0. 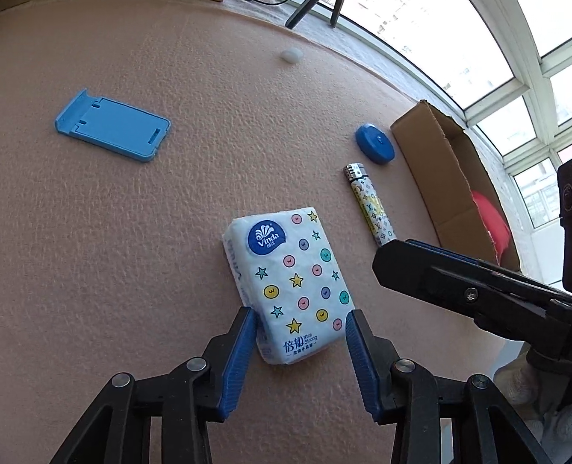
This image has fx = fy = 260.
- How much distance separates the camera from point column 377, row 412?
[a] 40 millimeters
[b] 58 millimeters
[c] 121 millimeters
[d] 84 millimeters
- [b]
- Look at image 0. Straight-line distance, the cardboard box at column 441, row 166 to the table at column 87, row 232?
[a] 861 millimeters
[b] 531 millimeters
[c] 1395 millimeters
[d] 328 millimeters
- [d]
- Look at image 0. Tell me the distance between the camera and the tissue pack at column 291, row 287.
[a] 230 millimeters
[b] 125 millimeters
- [b]
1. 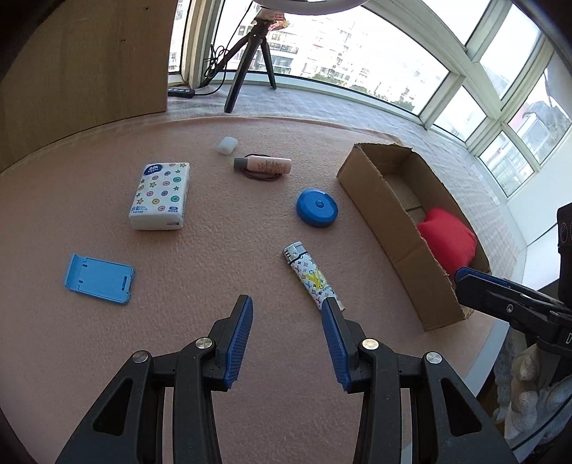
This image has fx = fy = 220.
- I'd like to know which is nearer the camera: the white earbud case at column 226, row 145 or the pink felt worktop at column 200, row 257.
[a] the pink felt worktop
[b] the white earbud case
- [a]
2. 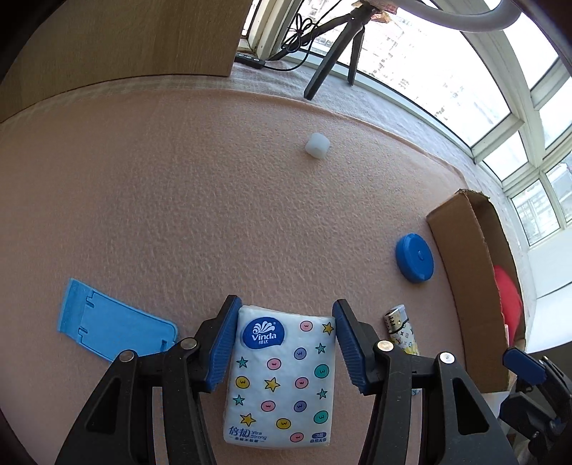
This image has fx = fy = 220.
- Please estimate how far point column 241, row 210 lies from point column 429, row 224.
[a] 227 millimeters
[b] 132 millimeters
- [a]
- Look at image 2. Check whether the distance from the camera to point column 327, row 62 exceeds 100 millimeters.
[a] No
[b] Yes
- [b]
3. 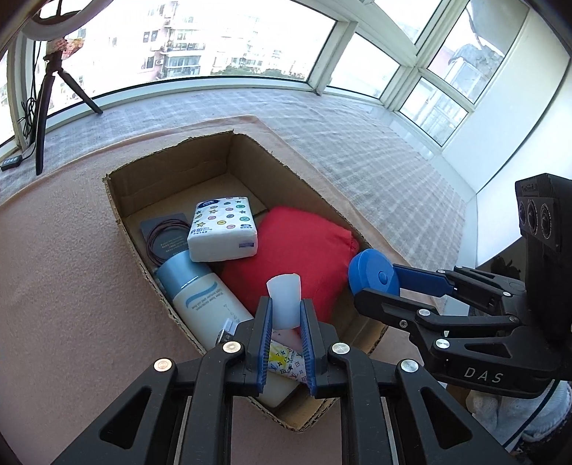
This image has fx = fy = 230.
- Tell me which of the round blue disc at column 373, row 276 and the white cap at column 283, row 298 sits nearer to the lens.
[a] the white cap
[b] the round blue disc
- [a]
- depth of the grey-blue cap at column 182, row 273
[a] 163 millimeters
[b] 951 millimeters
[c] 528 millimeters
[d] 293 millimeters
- [a]
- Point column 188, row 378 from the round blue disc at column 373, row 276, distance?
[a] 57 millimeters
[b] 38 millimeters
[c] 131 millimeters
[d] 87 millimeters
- [c]
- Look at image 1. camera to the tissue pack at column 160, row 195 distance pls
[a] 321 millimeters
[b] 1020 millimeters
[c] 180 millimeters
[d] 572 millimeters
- [c]
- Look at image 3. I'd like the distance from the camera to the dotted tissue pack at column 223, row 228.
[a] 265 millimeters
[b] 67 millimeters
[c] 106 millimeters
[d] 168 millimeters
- [d]
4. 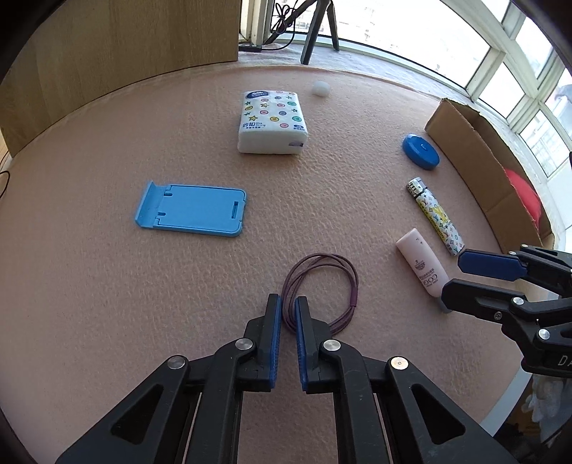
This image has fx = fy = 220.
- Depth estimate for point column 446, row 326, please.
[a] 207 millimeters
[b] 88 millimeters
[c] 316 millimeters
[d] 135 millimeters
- [d]
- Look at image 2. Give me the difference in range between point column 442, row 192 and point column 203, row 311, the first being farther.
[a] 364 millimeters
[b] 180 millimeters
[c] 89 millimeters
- [b]
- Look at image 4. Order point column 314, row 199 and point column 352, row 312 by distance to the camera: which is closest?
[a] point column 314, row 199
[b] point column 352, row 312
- [b]
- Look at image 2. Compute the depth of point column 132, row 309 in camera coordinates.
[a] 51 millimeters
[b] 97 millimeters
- [b]
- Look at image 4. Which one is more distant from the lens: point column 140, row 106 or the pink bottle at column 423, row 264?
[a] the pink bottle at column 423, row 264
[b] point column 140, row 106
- [b]
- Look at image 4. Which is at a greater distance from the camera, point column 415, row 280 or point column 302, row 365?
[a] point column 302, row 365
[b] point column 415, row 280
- [b]
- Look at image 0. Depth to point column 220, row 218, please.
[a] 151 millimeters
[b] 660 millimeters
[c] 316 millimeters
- [a]
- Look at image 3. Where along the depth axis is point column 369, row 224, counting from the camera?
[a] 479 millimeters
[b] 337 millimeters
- [b]
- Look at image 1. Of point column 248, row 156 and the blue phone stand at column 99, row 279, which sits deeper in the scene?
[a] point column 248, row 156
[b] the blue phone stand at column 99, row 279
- [a]
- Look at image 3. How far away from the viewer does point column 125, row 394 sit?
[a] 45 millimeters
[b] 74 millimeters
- [a]
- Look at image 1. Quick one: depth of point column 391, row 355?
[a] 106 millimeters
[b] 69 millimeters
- [b]
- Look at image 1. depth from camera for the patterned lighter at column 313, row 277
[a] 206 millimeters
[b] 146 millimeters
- [a]
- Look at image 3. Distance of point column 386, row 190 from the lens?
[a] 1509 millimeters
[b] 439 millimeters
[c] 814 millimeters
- [b]
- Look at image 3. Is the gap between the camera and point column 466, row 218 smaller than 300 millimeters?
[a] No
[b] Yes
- [a]
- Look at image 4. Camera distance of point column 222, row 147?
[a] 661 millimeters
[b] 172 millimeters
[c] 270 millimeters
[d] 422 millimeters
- [b]
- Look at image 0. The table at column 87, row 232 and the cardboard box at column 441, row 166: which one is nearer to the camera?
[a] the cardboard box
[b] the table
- [b]
